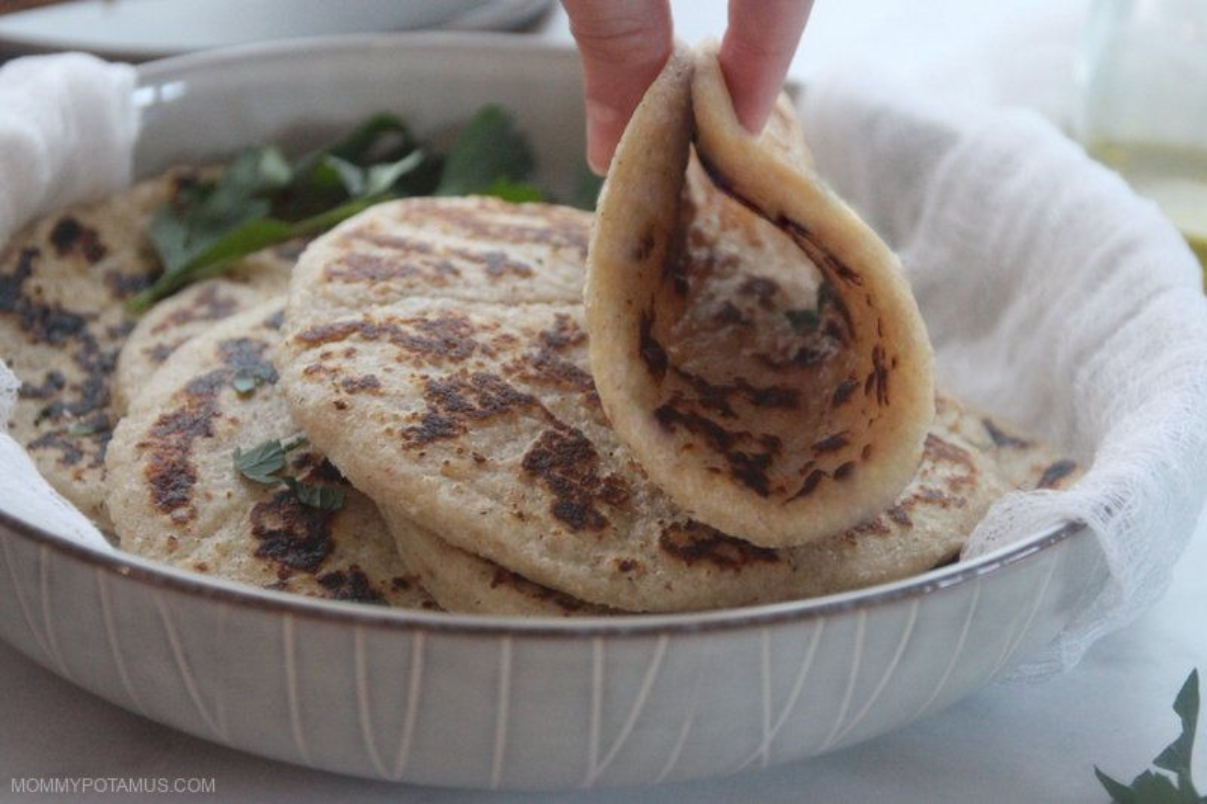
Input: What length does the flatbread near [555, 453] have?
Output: 12.3 cm
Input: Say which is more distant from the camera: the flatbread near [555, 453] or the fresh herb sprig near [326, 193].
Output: The fresh herb sprig
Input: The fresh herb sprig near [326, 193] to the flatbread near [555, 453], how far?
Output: 18.0 cm
